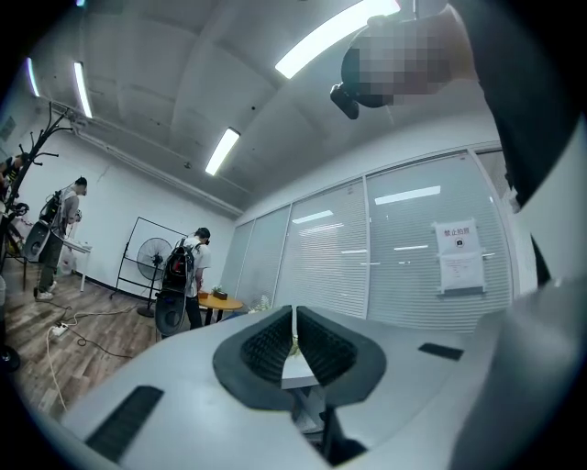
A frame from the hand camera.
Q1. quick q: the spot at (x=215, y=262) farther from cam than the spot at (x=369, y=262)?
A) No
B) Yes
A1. B

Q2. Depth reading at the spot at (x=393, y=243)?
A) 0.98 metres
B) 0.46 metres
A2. A

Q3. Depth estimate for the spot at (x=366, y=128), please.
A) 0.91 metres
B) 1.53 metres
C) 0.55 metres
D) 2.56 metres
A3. B

